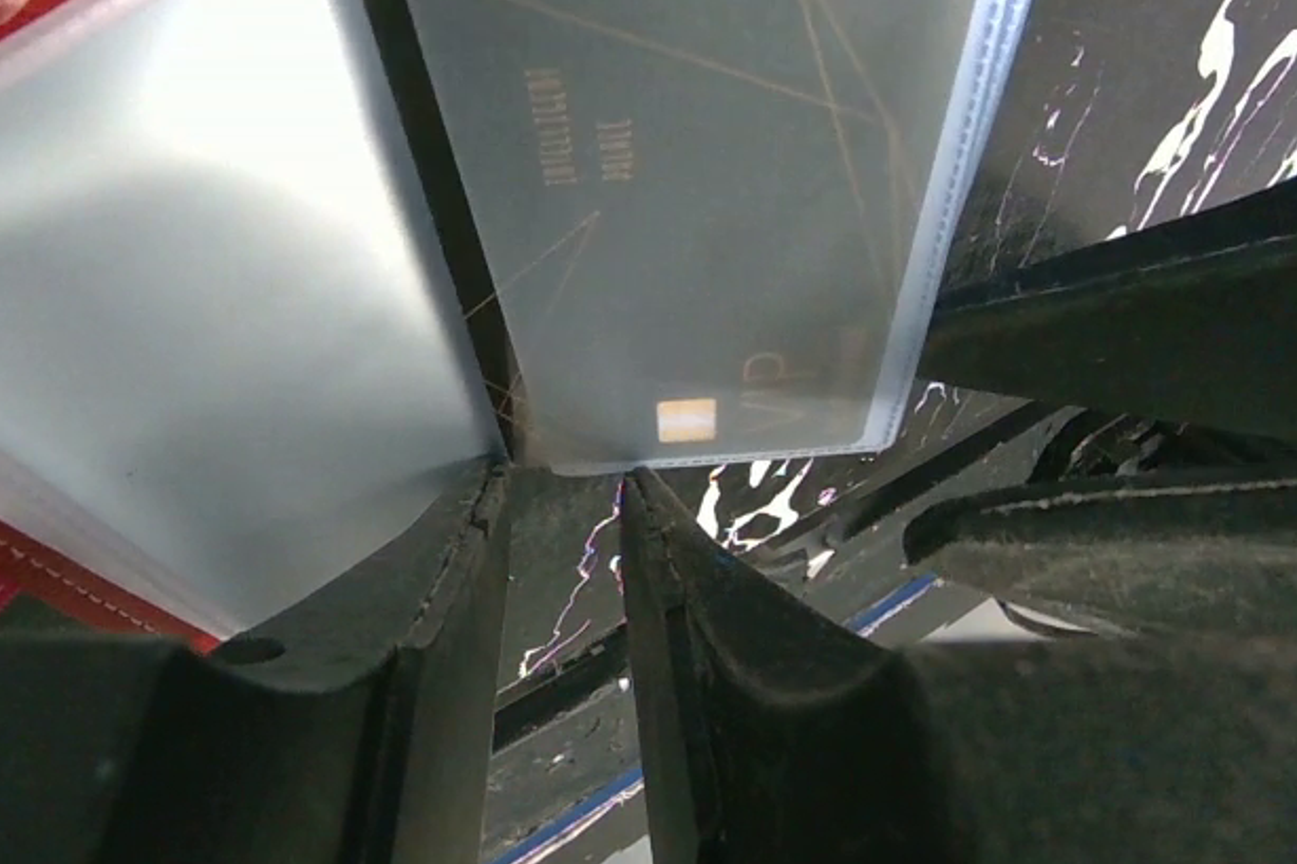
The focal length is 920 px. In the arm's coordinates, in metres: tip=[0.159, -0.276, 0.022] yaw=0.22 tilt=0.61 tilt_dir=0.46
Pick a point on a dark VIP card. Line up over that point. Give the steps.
Dark VIP card: at (674, 77)
Spot straight below the gripper: (560, 480)
Offset right in the picture ≈ 0.002 m
Offset up in the picture ≈ 0.075 m
Picture right, in the arm's axes = (cos(yaw), sin(yaw)) = (cos(0.22), sin(0.22)) = (0.976, 0.218)
Picture up, in the arm's axes = (-sin(yaw), cos(yaw)) = (-0.218, 0.976)
Move = offset right × picture right + offset up × picture up = 0.002 × (0.976, 0.218) + 0.075 × (-0.218, 0.976) = (-0.014, 0.074) m
Goal = tip + move = (0.159, -0.276) + (-0.014, 0.074) = (0.145, -0.202) m
Distance to move = √((-0.014)² + 0.074²) = 0.075 m
Lined up before moving (within 0.02 m)? 0.075 ≥ 0.02, so no
